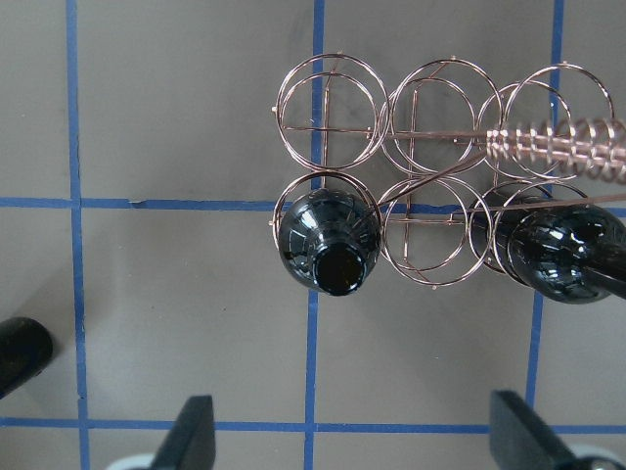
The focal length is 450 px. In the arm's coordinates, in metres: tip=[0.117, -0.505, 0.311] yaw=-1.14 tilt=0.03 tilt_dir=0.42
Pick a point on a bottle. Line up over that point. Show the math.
Bottle: at (335, 220)
Spot straight below the gripper: (327, 273)
Gap right in the image ≈ 0.001 m
Gap up in the image ≈ 0.060 m
Image right, in the arm's axes = (cos(yaw), sin(yaw)) = (cos(-1.14), sin(-1.14)) = (0.418, -0.909)
Image up, in the arm's axes = (-sin(yaw), cos(yaw)) = (0.909, 0.418)
Move = gap right × image right + gap up × image up = 0.001 × (0.418, -0.909) + 0.060 × (0.909, 0.418) = (0.055, 0.024) m
Target = tip + move = (0.117, -0.505) + (0.055, 0.024) = (0.172, -0.481) m
Length of the move = √(0.055² + 0.024²) = 0.060 m
Lined up to begin with (within 0.02 m)? 0.060 ≥ 0.02, so no
